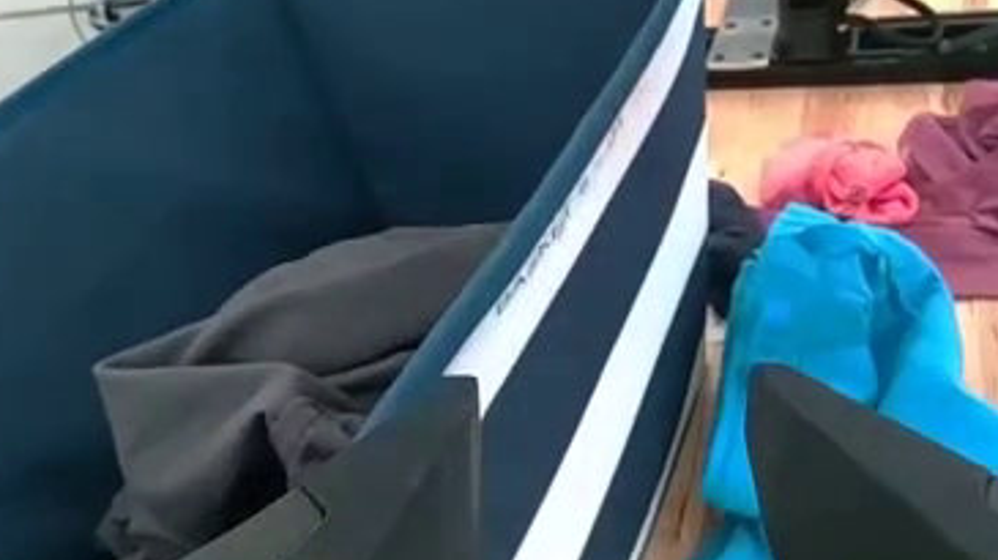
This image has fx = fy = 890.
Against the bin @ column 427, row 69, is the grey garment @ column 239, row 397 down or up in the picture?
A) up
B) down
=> B)
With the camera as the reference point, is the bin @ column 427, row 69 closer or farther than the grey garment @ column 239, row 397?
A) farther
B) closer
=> A)
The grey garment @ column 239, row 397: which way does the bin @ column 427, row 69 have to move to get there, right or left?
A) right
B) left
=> B)
